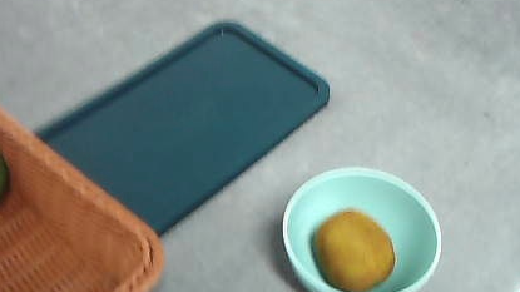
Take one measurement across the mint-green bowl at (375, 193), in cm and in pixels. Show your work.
Actual size: about 12.0 cm
Opposite edges: (283, 239), (440, 239)
Size in pixels = 440 - 283 = 157 px
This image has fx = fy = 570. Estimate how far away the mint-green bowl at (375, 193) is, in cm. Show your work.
Depth = focal length * actual size / size in pixels = 570 * 12.0 / 157 = 43.6 cm
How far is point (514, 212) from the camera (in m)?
0.519
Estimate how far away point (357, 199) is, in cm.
47.9
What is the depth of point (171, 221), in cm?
48.1
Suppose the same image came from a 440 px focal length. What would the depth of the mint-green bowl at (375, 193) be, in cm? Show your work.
Depth = focal length * actual size / size in pixels = 440 * 12.0 / 157 = 33.6 cm
